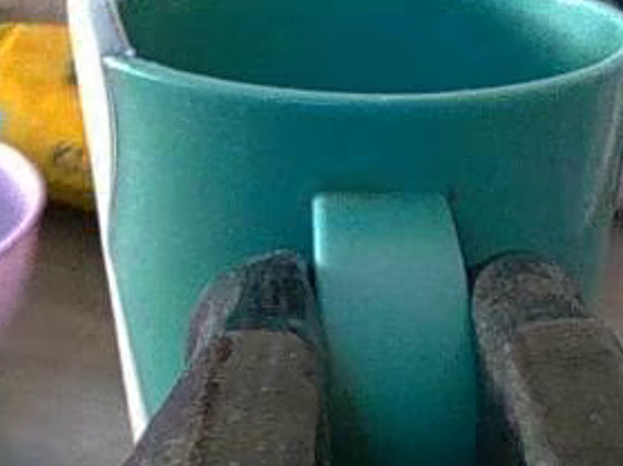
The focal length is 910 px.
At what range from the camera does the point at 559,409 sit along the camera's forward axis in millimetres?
65

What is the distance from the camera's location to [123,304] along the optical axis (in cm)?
13.3

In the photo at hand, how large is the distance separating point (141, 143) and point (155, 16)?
5.4 cm

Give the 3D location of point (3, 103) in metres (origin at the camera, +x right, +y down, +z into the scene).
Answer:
(-0.117, -0.050, 0.356)

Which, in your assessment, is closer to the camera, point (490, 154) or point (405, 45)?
point (490, 154)

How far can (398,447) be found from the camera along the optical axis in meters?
0.08

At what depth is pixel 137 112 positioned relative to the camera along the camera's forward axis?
4.40 inches

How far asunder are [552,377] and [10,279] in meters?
0.19

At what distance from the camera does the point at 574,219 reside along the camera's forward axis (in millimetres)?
115

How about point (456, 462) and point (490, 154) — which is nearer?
point (456, 462)

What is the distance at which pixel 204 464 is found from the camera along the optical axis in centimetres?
6.3

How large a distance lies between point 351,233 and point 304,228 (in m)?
0.01

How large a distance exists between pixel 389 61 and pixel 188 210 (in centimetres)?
7.7

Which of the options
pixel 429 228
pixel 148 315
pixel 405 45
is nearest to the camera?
pixel 429 228

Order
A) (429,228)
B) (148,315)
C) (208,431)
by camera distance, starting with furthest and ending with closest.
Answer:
(148,315), (429,228), (208,431)

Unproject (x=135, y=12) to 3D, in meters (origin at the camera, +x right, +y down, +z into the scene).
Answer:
(-0.030, -0.037, 0.156)

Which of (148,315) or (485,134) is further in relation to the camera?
(148,315)

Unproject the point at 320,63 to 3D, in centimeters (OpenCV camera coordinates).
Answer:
(0.2, -3.3, 17.6)

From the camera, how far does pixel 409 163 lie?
0.328ft

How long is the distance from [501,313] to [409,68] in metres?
0.10

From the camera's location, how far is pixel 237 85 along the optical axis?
10.2cm

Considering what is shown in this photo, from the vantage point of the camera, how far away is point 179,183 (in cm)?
11.1
